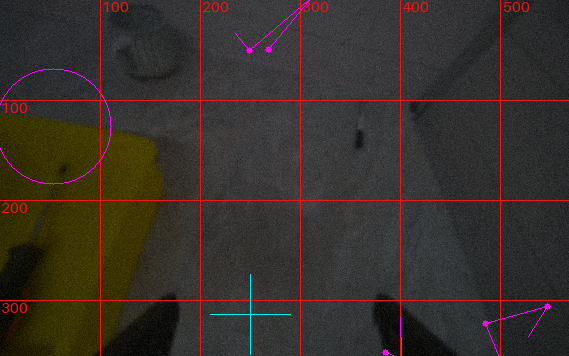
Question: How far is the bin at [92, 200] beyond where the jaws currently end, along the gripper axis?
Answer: 156 mm

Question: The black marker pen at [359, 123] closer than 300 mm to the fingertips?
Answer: no

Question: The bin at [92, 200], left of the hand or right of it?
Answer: left

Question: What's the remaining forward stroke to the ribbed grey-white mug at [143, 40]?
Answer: 343 mm

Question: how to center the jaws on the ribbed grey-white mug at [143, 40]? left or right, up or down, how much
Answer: left: 237 mm / up: 139 mm

